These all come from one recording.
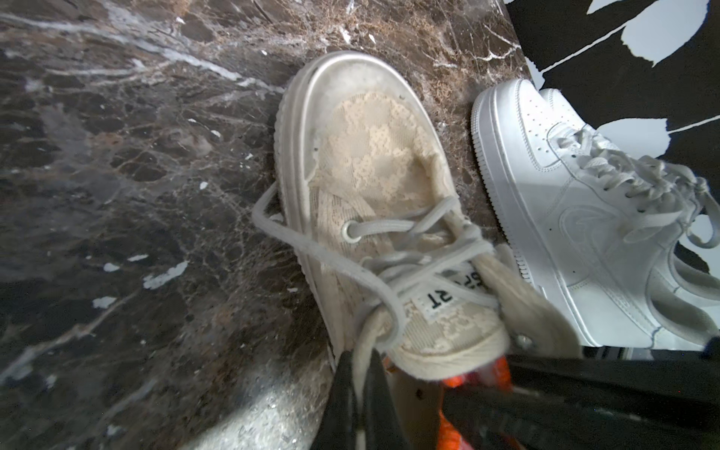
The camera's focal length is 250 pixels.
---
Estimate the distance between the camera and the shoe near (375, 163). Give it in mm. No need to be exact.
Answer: approx. 130 mm
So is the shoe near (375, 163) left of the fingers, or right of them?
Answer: right
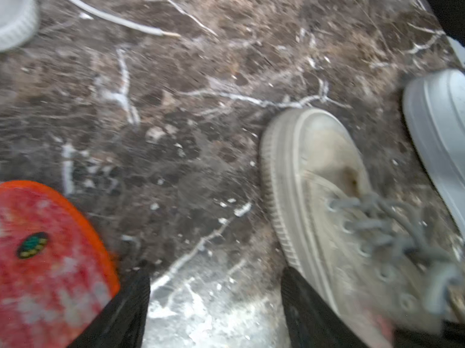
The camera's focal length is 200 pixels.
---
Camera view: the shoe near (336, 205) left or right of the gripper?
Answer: right
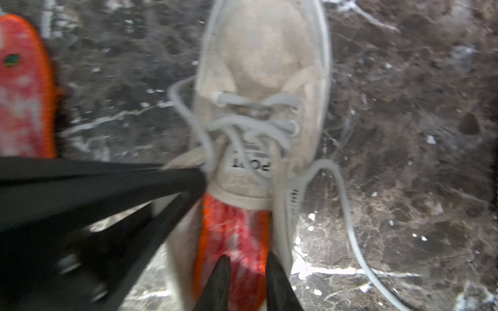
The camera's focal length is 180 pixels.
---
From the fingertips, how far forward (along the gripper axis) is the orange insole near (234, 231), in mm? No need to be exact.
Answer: approx. 22 mm
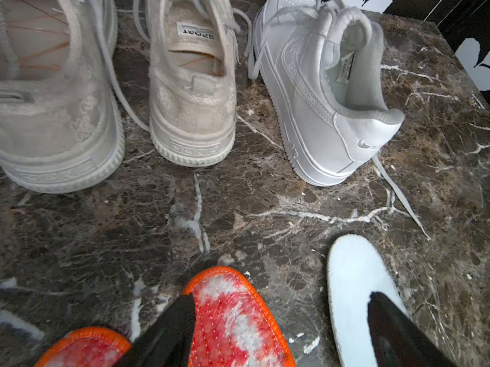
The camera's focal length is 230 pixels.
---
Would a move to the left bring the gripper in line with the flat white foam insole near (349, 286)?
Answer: no
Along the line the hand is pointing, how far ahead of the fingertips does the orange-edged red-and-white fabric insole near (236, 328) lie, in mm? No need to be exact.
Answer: approx. 48 mm
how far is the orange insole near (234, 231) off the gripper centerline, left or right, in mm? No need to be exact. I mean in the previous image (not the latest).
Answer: 9 mm left
